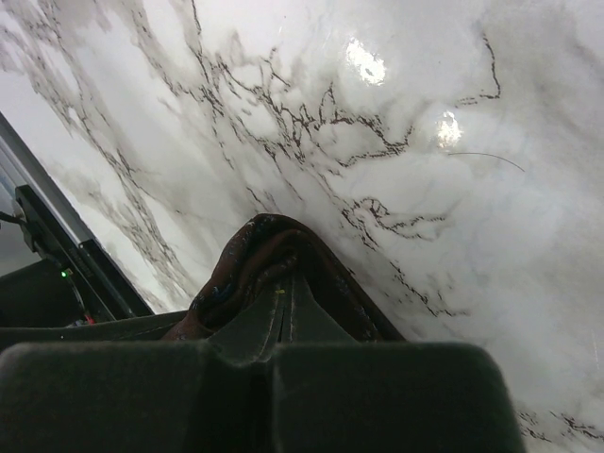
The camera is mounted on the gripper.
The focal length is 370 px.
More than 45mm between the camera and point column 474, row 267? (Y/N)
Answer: Y
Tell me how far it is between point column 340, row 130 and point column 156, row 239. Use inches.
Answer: 5.9in
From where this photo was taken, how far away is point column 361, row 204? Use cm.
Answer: 12.3cm
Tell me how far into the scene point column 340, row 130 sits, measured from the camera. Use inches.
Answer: 4.6in
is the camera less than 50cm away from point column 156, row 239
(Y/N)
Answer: Y
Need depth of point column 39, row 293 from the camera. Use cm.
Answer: 29.7cm
